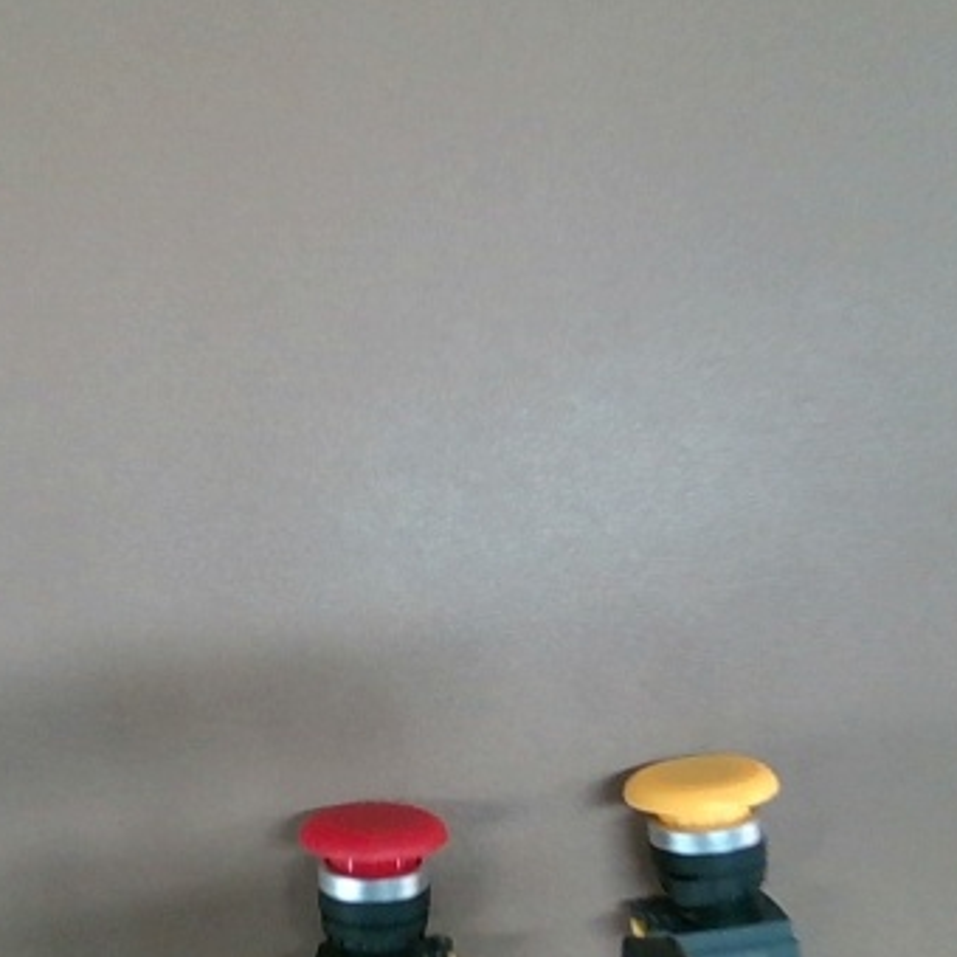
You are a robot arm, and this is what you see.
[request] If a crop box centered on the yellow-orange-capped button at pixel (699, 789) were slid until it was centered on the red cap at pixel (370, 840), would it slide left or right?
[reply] left
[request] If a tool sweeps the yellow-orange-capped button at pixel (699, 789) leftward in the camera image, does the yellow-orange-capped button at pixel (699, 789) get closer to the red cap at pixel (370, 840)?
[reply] yes
